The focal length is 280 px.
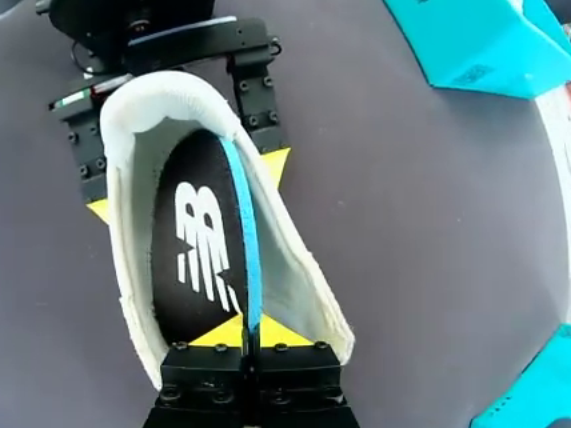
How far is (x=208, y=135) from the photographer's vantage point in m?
0.107

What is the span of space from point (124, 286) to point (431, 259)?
236mm

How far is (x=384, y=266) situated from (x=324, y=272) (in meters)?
0.053

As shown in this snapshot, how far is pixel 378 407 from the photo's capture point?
203 millimetres

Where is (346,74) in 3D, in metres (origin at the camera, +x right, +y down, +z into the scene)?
(0.058, -0.126, 0.228)

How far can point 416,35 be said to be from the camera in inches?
9.42

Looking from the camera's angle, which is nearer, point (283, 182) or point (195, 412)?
point (195, 412)

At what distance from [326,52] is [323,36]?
21mm

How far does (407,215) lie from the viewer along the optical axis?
8.88 inches

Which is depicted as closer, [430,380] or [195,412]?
[195,412]

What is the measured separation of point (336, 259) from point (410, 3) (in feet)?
0.936

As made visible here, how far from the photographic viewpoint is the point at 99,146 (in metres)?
0.123

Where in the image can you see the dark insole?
[200,238]

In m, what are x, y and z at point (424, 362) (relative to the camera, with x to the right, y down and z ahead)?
(0.137, 0.139, 0.217)

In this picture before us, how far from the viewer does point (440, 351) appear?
223mm

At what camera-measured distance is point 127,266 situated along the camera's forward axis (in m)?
0.100

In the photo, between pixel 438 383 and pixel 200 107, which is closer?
pixel 200 107

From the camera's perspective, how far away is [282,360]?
0.077m
